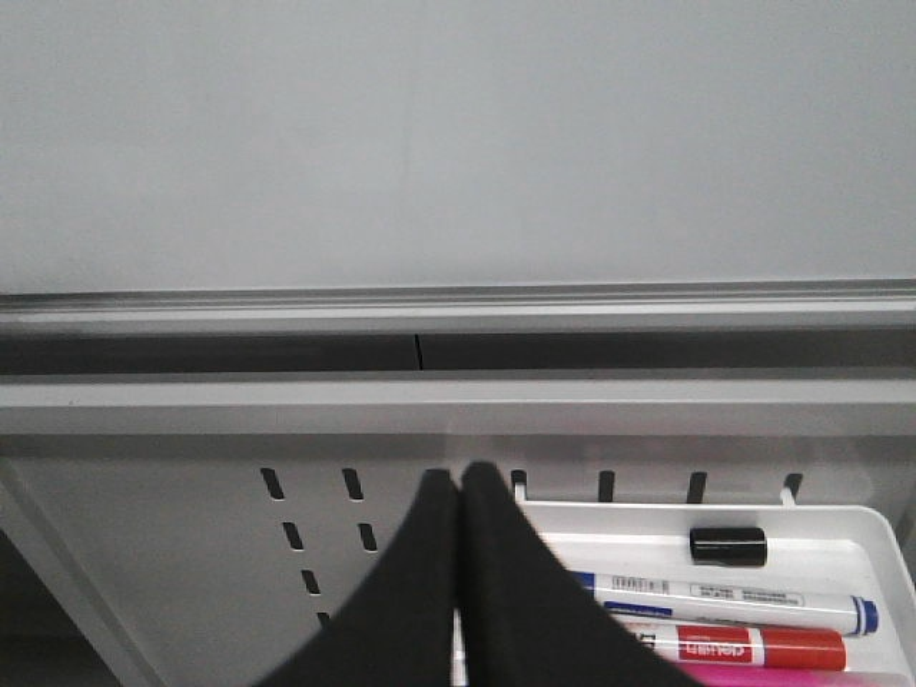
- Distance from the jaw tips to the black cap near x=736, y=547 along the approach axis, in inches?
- 6.1 in
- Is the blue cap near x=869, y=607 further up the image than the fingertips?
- no
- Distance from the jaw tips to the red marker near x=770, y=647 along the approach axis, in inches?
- 4.4 in
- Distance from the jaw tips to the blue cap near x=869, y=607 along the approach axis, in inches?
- 5.1 in
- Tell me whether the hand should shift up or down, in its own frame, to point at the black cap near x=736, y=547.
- down
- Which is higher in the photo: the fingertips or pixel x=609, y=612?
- the fingertips
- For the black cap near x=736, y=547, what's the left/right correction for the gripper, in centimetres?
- right 12.1 cm
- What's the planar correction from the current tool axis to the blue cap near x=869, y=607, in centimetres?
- right 16.6 cm, then down 13.6 cm
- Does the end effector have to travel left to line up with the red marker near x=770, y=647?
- no
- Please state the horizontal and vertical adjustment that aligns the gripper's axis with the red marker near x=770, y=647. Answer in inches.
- right 4.7 in, then down 5.5 in
